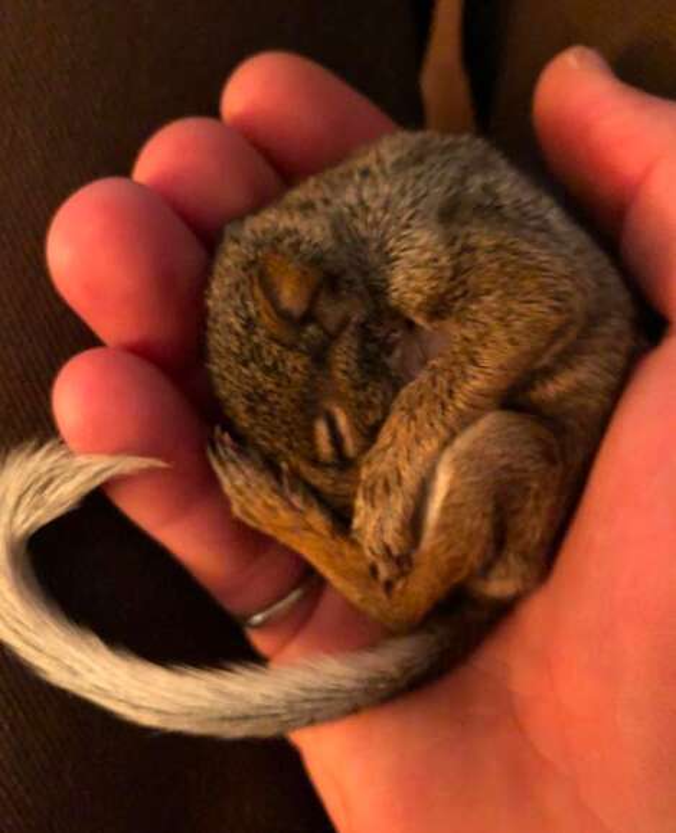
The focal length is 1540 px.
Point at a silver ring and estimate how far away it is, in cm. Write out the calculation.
Pixel: (280, 604)
Endpoints: (244, 627), (319, 577)
Apparent size = √((319 - 244)² + (627 - 577)²) = 90 px
True size ≈ 1.6 cm
Depth = focal length × true size / apparent size = 1540 × 1.6 / 90 = 27.4 cm
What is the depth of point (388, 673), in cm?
24.7
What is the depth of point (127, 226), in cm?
26.0
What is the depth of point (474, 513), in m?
0.247
